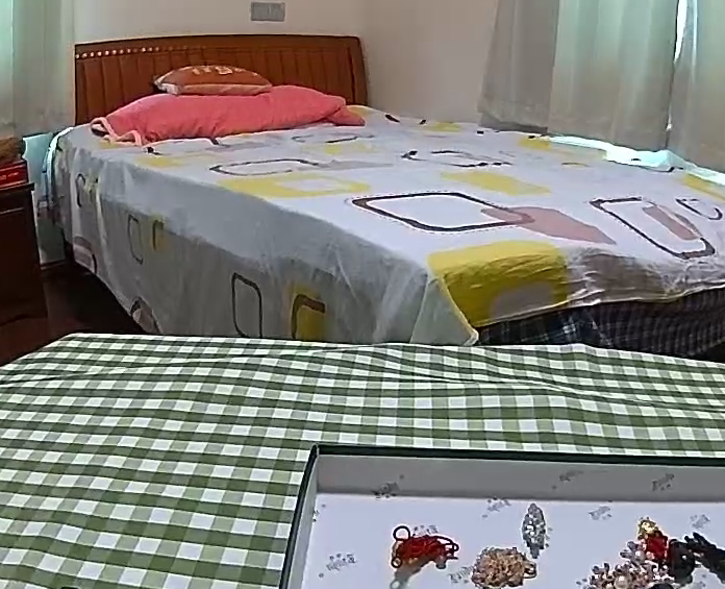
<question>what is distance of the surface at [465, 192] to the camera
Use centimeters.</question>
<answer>111.3 centimeters</answer>
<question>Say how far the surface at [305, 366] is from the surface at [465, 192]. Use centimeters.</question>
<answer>61.3 centimeters</answer>
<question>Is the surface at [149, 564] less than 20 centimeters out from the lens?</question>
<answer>no</answer>
